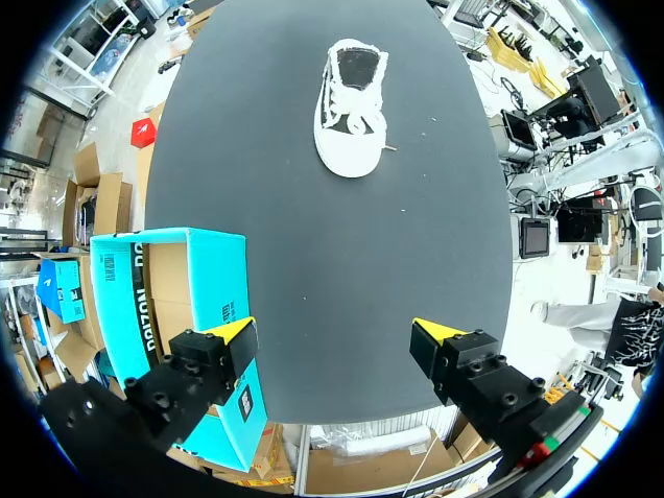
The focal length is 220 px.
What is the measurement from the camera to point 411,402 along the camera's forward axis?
32.4cm

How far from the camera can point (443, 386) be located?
0.069 meters

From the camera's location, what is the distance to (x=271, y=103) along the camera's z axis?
0.305 metres

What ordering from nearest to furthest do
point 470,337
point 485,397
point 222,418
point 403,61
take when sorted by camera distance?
point 485,397 → point 470,337 → point 222,418 → point 403,61

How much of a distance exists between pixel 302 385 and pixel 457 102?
23.41 inches

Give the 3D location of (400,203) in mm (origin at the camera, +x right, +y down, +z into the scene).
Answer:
(102, -68, 313)

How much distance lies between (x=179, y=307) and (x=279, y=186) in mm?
277

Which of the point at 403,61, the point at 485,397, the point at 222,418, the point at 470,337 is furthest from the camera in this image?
the point at 403,61

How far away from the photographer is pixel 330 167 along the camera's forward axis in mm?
295

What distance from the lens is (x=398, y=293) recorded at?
1.040 feet

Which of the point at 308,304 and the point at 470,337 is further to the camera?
the point at 308,304

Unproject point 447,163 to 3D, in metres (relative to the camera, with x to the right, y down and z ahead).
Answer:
(0.192, -0.142, 0.312)

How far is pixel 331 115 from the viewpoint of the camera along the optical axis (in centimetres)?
25.0

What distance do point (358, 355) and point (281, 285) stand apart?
163mm

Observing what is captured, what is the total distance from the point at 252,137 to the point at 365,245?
0.250 meters

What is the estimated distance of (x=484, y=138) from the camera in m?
0.311

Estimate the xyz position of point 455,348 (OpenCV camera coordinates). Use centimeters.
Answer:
(4.6, 3.7, 6.7)

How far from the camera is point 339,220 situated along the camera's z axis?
31.3 centimetres

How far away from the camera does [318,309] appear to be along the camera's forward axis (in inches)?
12.44

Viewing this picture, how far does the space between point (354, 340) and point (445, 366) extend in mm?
264

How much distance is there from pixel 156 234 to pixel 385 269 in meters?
0.299

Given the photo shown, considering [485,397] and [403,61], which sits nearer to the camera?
[485,397]
